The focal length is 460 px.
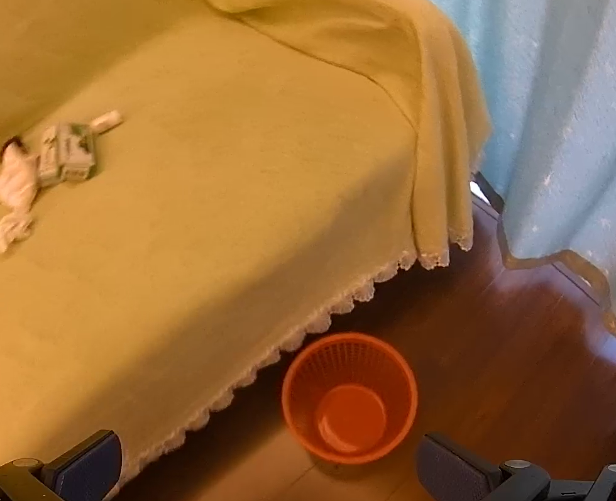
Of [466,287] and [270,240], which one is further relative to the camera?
[466,287]

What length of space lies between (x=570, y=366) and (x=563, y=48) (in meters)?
0.614

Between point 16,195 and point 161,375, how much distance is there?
0.366 m

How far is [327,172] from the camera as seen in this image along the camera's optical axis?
0.630 meters

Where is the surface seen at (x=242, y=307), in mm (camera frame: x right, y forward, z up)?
(-83, 591, -71)

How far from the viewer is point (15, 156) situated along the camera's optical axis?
2.022 ft

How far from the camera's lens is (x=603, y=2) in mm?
449

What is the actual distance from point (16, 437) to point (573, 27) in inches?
36.39

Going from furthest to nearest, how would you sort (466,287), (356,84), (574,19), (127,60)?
(466,287)
(127,60)
(356,84)
(574,19)

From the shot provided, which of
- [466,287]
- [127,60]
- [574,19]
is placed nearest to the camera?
[574,19]

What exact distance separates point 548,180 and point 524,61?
20.1 cm

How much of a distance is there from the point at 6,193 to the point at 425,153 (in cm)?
63.6

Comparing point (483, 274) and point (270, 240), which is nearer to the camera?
point (270, 240)

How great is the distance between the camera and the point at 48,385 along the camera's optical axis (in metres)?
0.503

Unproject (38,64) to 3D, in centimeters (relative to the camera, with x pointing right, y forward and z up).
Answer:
(-46.6, 69.9, 35.6)

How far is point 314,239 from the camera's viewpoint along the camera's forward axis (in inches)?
24.13

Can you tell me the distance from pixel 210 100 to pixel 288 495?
694mm

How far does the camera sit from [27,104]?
72.5 centimetres

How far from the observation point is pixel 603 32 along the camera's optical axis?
46.7cm

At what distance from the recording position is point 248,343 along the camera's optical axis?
2.148 ft

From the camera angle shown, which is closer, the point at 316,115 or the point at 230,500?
the point at 316,115

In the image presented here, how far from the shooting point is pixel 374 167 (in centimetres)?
64.3

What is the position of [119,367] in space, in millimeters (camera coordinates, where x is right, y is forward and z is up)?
(-225, 517, -136)
